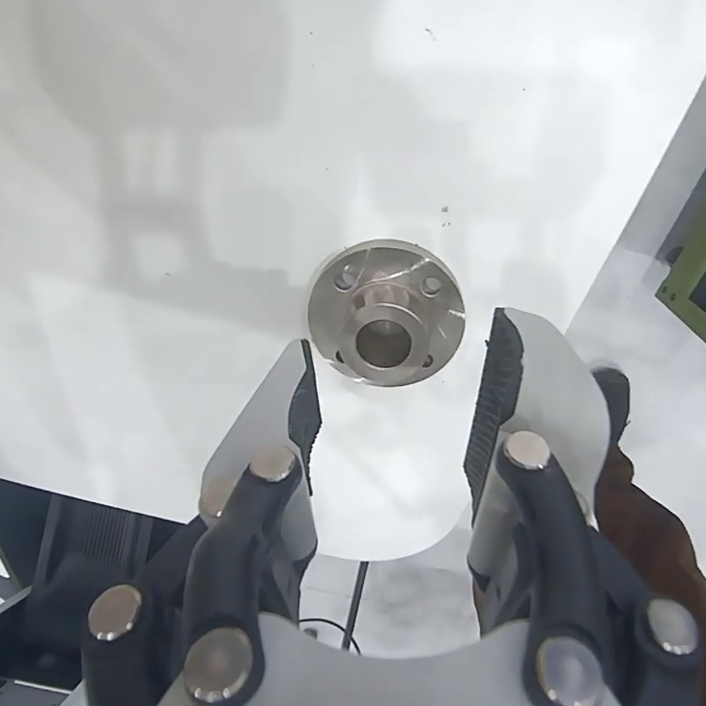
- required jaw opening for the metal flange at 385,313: 0.056 m
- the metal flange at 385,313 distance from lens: 0.151 m
